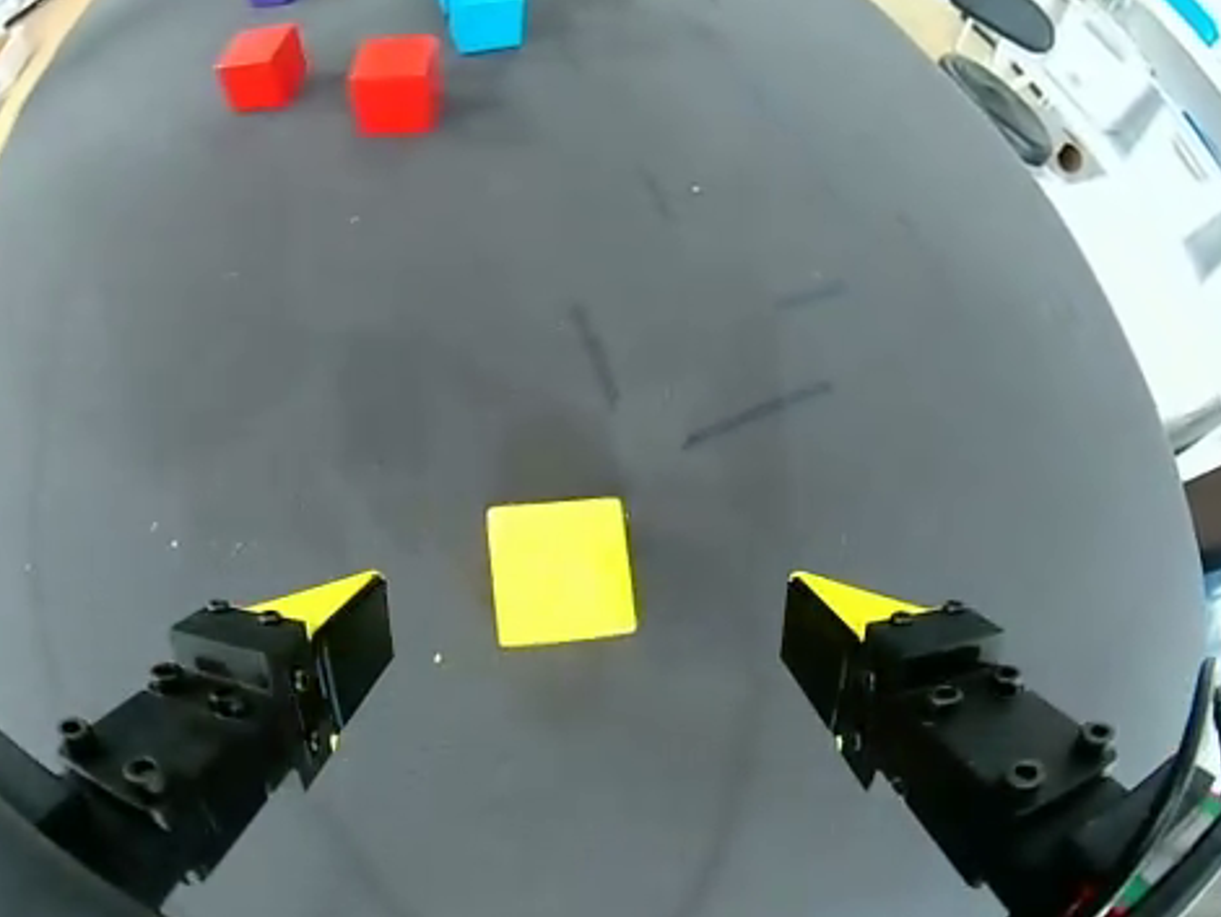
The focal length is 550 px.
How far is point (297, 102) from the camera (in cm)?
19.3
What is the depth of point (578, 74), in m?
0.219
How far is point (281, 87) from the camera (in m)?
0.182
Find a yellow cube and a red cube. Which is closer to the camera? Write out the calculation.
Yellow cube: at (565, 588), depth ≈ 11.1 cm
Red cube: at (396, 68), depth ≈ 16.6 cm
Comparison: 11.1 < 16.6
Closer: yellow cube
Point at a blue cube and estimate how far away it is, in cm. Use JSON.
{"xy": [489, 6], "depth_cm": 19.8}
